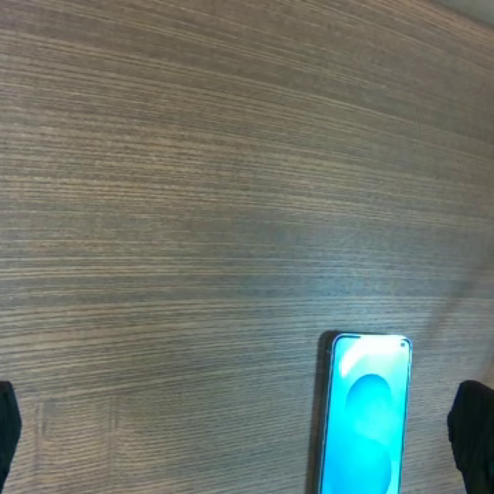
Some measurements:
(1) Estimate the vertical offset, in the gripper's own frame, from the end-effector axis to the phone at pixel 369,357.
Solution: Down: 13.0 centimetres
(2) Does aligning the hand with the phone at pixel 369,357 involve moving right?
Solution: Yes
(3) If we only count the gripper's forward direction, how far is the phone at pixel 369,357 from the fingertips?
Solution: ~17.1 centimetres
